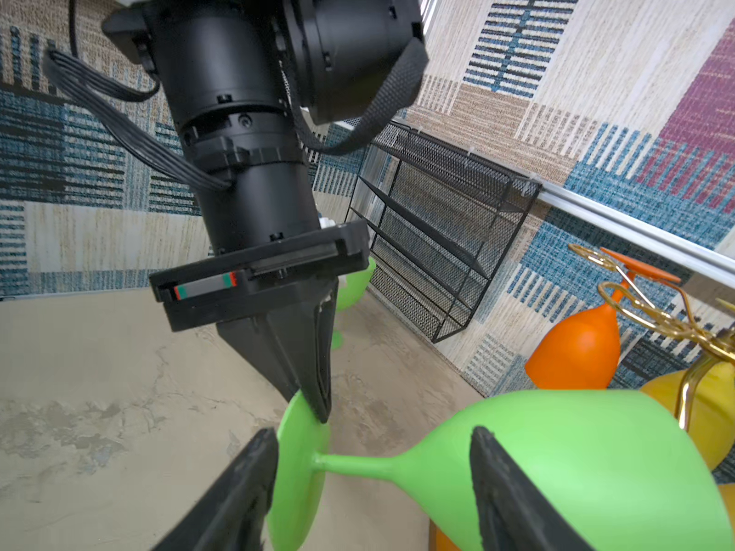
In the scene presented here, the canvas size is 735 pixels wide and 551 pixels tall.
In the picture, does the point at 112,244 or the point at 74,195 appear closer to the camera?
the point at 74,195

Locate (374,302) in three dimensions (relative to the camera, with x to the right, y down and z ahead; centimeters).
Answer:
(1.7, 6.5, 78.7)

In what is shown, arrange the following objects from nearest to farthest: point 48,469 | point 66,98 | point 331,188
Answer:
point 48,469 → point 66,98 → point 331,188

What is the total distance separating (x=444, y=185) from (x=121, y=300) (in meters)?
0.638

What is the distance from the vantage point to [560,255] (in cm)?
55.4

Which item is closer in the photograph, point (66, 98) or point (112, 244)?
point (66, 98)

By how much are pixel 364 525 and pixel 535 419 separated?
309 mm

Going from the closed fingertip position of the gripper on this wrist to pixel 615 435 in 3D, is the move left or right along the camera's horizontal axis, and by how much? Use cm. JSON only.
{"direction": "right", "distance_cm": 9.5}

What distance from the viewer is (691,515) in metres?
0.100

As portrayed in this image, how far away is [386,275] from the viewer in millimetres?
796

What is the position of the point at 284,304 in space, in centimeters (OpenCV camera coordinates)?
(-3.7, 1.2, 13.9)

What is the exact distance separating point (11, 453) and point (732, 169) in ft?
2.852

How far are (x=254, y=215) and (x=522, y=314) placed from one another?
594mm

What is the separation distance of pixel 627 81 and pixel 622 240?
0.228 meters

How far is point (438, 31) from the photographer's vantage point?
677 mm

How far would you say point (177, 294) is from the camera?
5.53 inches

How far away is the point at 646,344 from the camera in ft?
1.582

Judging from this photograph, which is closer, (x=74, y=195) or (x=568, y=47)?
(x=74, y=195)

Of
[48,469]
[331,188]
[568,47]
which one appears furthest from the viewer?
[331,188]

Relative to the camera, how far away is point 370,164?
2.646ft

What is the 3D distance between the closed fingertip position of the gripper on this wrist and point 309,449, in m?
0.087

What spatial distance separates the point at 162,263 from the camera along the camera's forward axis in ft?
1.993

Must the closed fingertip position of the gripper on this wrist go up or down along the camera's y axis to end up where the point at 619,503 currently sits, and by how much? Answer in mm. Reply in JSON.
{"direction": "down", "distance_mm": 23}

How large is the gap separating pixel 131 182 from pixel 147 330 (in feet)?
0.761

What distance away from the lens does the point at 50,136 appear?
1.403 ft

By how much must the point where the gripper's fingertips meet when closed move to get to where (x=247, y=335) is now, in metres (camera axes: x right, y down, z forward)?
(-0.057, -0.023, 0.052)

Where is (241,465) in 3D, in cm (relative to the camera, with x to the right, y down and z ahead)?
(-3.1, 4.4, 7.8)
